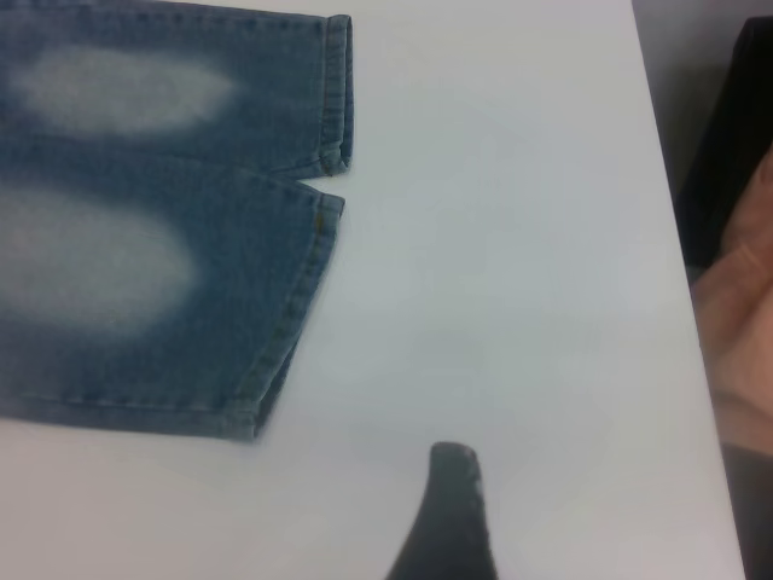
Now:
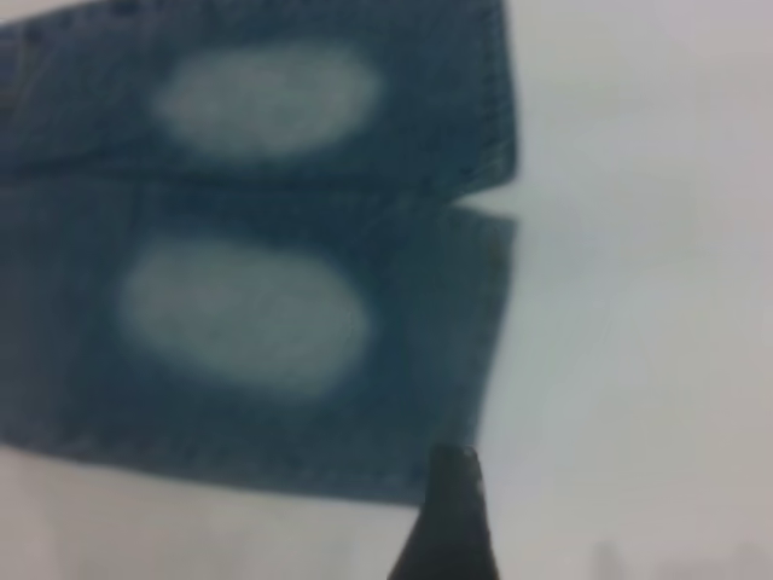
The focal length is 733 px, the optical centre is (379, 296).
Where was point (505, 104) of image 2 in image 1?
[342, 115]
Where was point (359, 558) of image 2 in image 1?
[150, 486]
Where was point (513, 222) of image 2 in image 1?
[342, 200]
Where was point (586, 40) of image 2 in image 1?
[414, 78]
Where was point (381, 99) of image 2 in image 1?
[232, 99]
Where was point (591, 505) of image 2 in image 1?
[388, 435]
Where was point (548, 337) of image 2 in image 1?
[363, 294]
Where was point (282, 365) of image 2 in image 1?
[97, 305]
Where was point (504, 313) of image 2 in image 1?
[325, 273]
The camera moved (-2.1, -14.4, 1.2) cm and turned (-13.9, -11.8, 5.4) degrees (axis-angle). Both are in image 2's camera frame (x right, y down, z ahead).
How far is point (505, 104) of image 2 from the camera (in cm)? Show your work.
Same point in image 1: (342, 115)
Lens distortion: small
With the camera's turn undone = (342, 115) rotated by (13.9, 11.8, -5.4) degrees = (470, -96)
Disparity in y = -96 - 104 = -200 px
Pixels from centre = -96 - 296 = -392 px
Depth = (focal length * move down - pixels from centre * move ahead) / disparity = (733 * (-14.4) - (-392) * 1.2) / (-200) = (-10555.2 - (-470.4)) / (-200) = -10084.8 / (-200) = 50.4 cm
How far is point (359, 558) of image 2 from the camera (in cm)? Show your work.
Same point in image 1: (150, 486)
Lens distortion: small
With the camera's turn undone = (150, 486) rotated by (13.9, 11.8, -5.4) degrees = (322, 312)
Disparity in y = 312 - 558 = -246 px
Pixels from centre = 312 - 296 = 16 px
Depth = (focal length * move down - pixels from centre * move ahead) / disparity = (733 * (-14.4) - 16 * 1.2) / (-246) = (-10555.2 - 19.2) / (-246) = -10574.4 / (-246) = 43.0 cm
